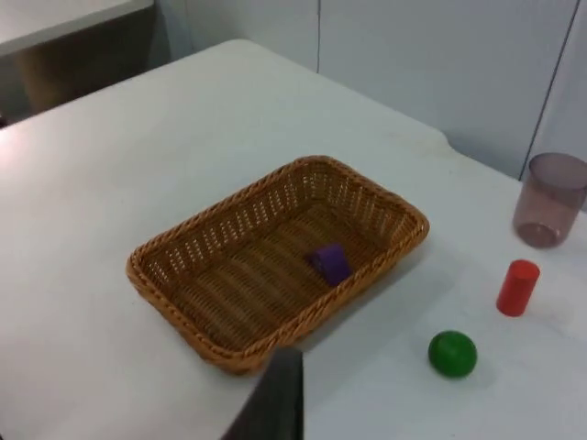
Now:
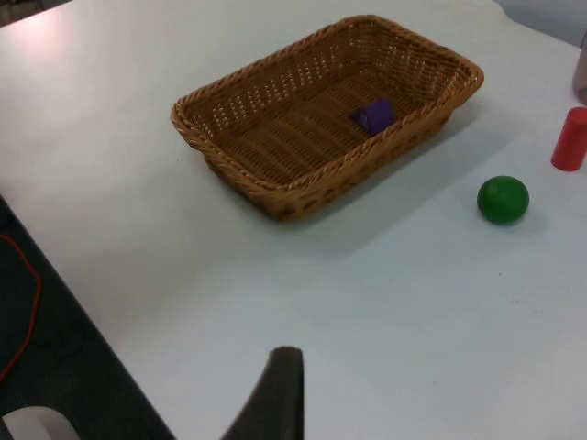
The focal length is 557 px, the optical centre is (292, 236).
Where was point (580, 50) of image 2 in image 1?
[521, 184]
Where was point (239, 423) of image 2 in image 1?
on the gripper
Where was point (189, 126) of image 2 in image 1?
[144, 282]
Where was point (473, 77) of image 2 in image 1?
[419, 226]
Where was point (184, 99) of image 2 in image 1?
[141, 249]
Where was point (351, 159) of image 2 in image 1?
[307, 318]
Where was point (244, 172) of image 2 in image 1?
[200, 336]
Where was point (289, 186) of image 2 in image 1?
[245, 353]
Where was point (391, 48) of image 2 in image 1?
[342, 187]
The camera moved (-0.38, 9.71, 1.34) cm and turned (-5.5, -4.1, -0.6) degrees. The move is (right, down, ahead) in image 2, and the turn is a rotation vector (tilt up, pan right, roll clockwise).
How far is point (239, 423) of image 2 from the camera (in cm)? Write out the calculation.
Match in image 1: it moves with the camera, so can't triangulate
Depth by eye ~ 8.4 cm
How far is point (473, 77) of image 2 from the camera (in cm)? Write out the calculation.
Match in image 1: (419, 226)
Lens distortion: small
With the camera's turn undone = (419, 226) rotated by (5.5, 4.1, 0.6) degrees = (463, 173)
Shift in y = 173 - 77 = 96 px
Pixels from centre = 173 - 236 = -63 px
Depth = (focal length * move down - pixels from centre * move ahead) / shift = (557 * 9.71 - (-63) * 1.34) / 96 = (5408.47 - (-84.42)) / 96 = 5492.89 / 96 = 57.2 cm
